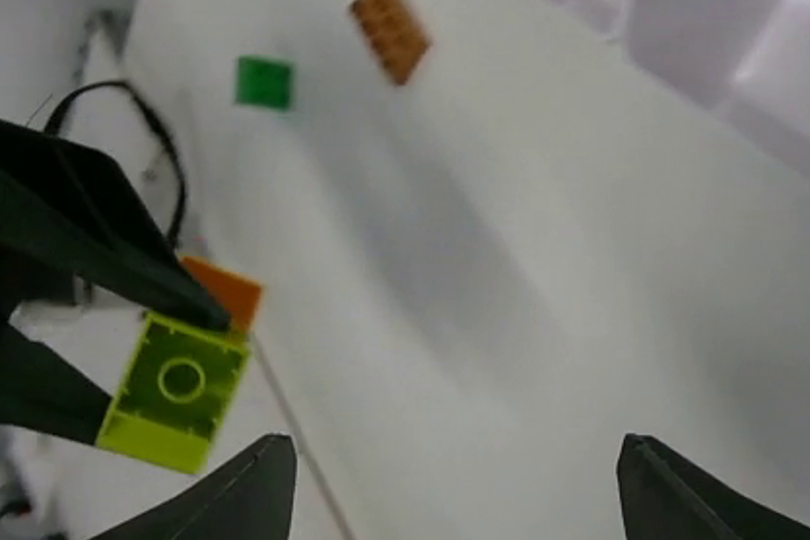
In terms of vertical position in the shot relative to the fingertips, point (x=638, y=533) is further down.
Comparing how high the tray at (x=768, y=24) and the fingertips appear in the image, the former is higher.
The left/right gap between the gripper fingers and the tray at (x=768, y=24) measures 11.3 cm right.
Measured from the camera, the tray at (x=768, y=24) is 27.6 cm away.
